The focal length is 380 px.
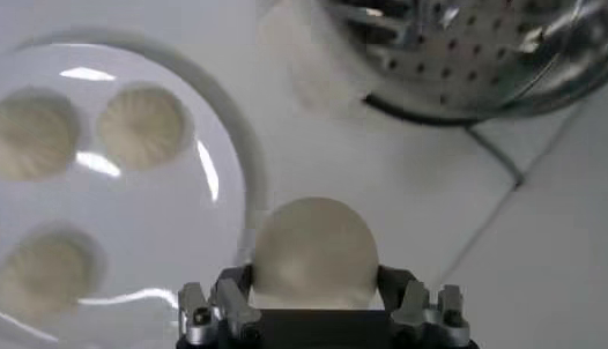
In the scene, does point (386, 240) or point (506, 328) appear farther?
point (506, 328)

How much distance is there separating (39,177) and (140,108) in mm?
115

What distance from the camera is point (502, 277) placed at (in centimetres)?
51.1

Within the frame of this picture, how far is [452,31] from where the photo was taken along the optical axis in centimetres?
32.5

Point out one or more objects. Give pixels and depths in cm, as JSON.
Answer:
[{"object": "plate", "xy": [227, 177], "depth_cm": 41.3}, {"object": "baozi", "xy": [313, 251], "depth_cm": 22.9}]

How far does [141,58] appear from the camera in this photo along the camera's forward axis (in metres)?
0.384

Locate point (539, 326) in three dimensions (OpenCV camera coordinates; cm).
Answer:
(32.6, 21.1, 52.7)

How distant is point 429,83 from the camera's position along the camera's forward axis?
0.325 m

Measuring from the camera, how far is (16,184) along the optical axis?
385 millimetres

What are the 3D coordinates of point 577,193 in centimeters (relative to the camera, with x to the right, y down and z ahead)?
(37.5, 2.6, 52.8)

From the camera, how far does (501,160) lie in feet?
1.652

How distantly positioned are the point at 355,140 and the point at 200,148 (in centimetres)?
18.1

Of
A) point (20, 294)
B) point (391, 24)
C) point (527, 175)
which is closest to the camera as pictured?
point (391, 24)

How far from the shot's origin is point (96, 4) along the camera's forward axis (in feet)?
1.299

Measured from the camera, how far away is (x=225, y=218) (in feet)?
1.383

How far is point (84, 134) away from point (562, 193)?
59.7 centimetres

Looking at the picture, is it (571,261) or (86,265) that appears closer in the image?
(86,265)

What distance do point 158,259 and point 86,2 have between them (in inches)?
11.00
